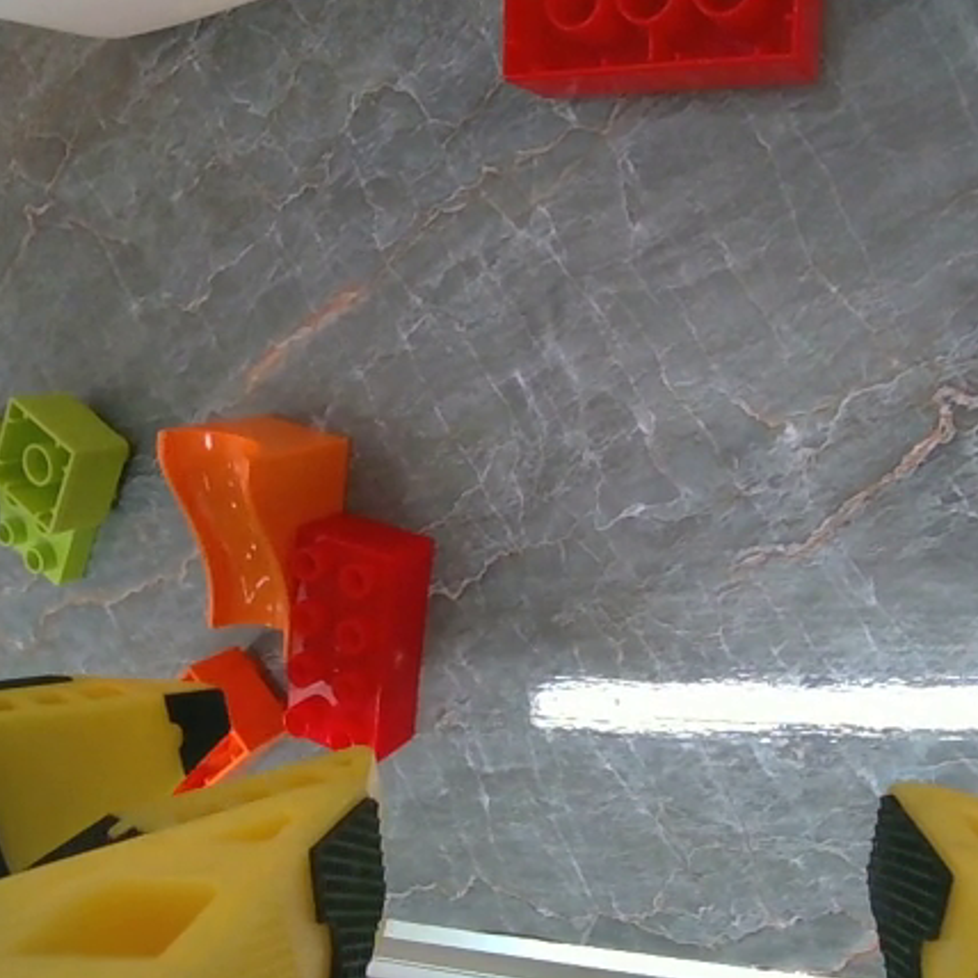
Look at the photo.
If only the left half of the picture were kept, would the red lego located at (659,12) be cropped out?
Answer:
yes
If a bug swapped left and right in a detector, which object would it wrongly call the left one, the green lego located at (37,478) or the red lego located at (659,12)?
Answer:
the red lego
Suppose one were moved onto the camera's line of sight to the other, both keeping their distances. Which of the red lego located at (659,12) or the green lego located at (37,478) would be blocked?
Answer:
the green lego
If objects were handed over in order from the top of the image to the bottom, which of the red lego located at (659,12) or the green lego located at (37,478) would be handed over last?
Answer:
the green lego
